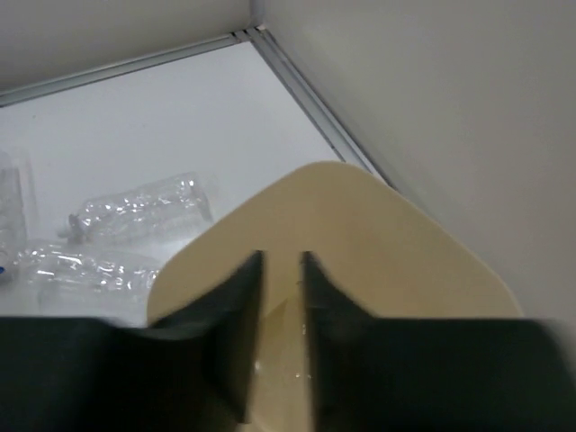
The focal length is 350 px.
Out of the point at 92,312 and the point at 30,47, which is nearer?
the point at 92,312

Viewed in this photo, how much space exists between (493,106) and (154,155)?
0.516 m

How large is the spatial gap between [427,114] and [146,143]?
468 millimetres

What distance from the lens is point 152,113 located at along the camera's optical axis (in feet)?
2.170

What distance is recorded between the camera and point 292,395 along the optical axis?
41.3 centimetres

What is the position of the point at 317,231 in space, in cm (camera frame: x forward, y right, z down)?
(35.3, 2.1, 1.8)

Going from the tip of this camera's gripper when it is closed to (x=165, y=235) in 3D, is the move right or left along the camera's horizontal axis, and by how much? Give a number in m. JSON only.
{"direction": "left", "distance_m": 0.192}

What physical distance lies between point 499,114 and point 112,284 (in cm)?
53.2

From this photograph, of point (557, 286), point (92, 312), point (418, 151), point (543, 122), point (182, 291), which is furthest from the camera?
point (418, 151)

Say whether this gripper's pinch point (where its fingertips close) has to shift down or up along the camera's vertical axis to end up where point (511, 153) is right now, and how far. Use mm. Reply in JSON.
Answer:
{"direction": "up", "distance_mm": 85}

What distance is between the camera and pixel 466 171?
454 millimetres

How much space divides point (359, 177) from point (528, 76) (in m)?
0.206

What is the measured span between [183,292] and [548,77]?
0.367m

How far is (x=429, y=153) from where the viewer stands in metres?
0.504

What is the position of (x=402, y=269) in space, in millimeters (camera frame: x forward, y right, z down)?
(321, 97, 51)

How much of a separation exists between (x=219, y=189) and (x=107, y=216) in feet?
0.577

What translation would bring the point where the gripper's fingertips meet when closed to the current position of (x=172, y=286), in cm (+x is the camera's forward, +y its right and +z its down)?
(8.8, -7.7, 3.0)

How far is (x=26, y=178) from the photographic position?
571mm

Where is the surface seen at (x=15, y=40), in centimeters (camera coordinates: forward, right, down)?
(65.8, -52.7, -32.4)

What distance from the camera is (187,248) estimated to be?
0.792 ft

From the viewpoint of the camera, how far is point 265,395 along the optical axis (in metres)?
0.415

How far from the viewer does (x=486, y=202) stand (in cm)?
44.4

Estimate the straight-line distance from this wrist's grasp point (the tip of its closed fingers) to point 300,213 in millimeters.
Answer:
170

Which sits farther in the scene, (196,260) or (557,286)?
(557,286)

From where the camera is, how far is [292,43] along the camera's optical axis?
75.6 cm

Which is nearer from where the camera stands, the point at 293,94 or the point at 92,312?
the point at 92,312

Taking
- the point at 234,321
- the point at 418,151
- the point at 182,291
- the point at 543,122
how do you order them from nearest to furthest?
the point at 234,321 → the point at 182,291 → the point at 543,122 → the point at 418,151
